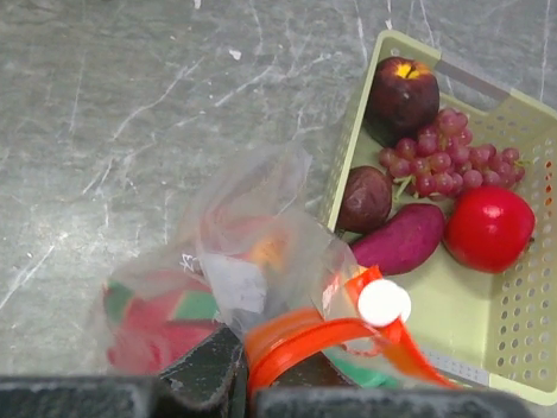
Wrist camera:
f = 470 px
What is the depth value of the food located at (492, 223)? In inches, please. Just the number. 15.8
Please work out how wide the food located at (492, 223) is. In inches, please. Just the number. 2.7
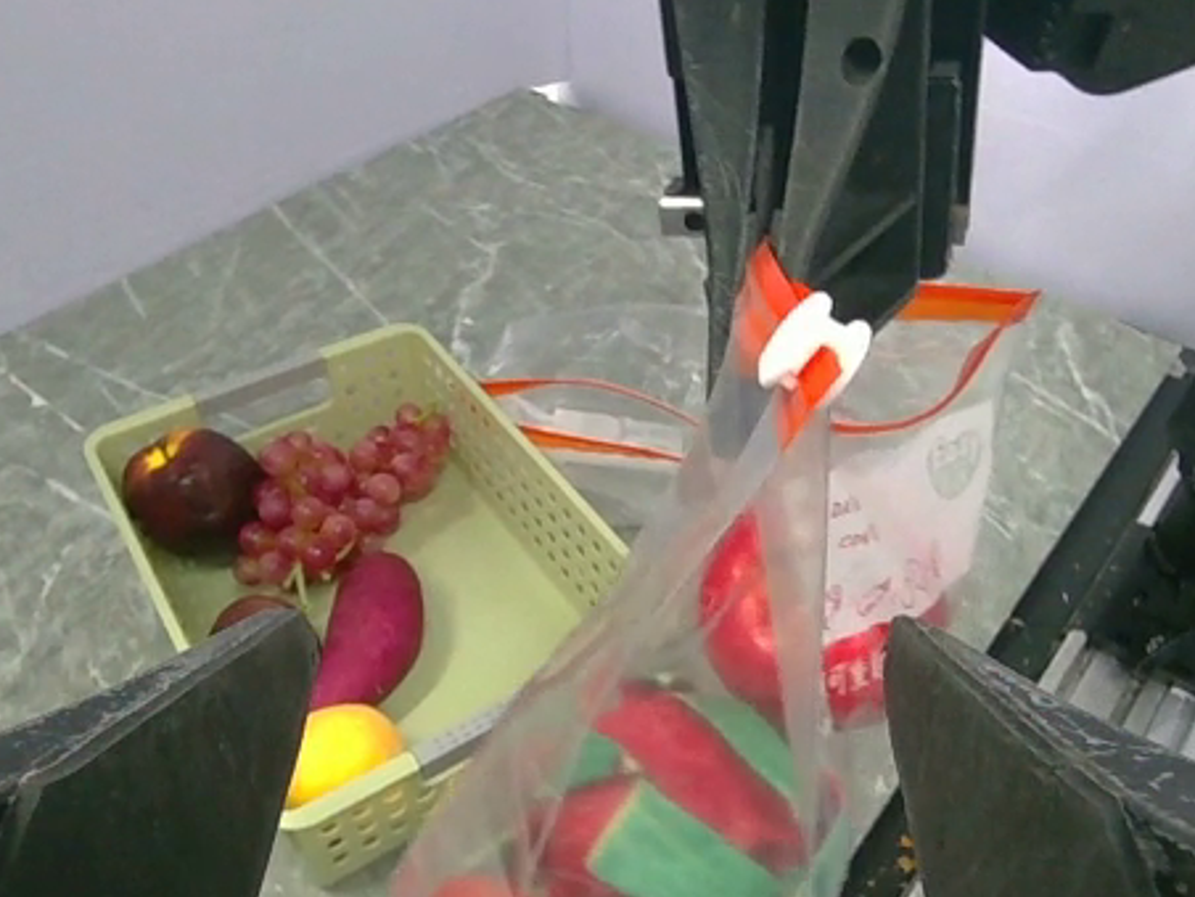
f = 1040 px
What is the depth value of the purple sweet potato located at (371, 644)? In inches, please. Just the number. 21.0
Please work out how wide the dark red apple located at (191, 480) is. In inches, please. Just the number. 2.9
